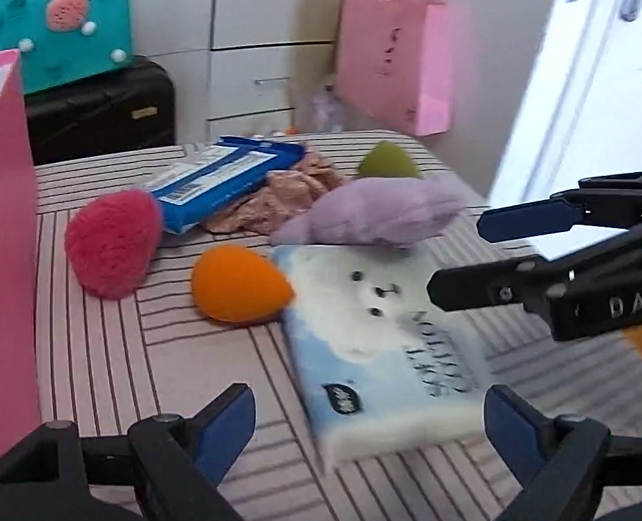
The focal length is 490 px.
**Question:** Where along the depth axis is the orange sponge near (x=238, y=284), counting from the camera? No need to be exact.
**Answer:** 24 cm

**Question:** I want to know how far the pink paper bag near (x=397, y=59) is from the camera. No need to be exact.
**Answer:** 92 cm

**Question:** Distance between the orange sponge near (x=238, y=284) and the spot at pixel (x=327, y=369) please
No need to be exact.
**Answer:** 6 cm

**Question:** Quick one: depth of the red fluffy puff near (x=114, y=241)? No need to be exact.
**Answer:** 25 cm

